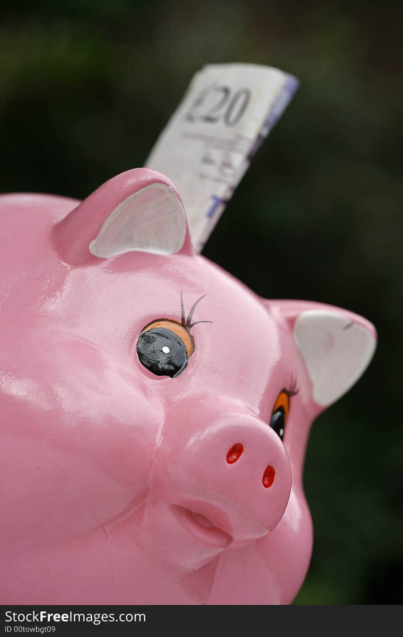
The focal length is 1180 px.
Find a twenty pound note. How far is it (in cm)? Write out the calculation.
Position in the image: (218, 136)
Opposite edges: (192, 239), (256, 65)
Size in pixels = sqrt((256 - 192)**2 + (239 - 65)**2) = 185 px
Actual size ~ 6.5 cm
Depth = focal length * actual size / size in pixels = 1180 * 6.5 / 185 = 41.5 cm
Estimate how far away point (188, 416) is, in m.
0.308
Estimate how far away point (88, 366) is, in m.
0.307
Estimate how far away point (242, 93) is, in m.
0.416
